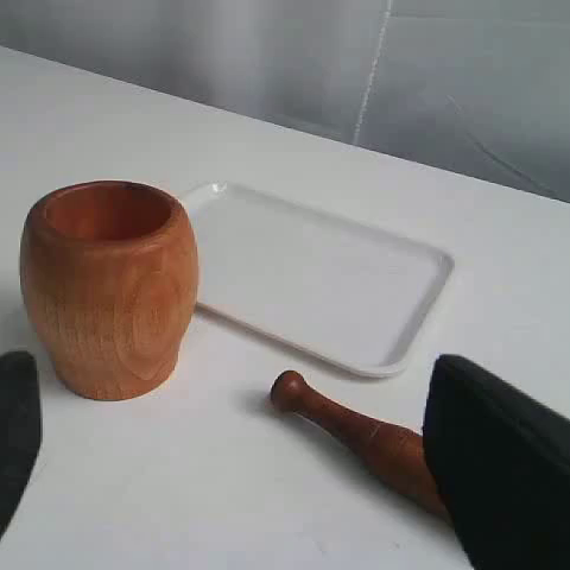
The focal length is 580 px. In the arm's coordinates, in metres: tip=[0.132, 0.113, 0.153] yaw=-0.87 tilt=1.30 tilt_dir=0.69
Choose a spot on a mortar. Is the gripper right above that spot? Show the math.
Mortar: at (111, 291)
Spot straight below the gripper: below the picture
Error right in the picture ≈ -0.053 m
Error up in the picture ≈ 0.156 m
Picture right, in the arm's axes = (cos(yaw), sin(yaw)) = (cos(-0.87), sin(-0.87)) = (0.645, -0.764)
Picture up, in the arm's axes = (-sin(yaw), cos(yaw)) = (0.764, 0.645)
Move = error right × picture right + error up × picture up = -0.053 × (0.645, -0.764) + 0.156 × (0.764, 0.645) = (0.085, 0.141) m
Target = tip + move = (0.132, 0.113) + (0.085, 0.141) = (0.217, 0.254) m
Distance to move = √(0.085² + 0.141²) = 0.165 m
Lined up (within 0.02 m)? 0.165 ≥ 0.02, so no
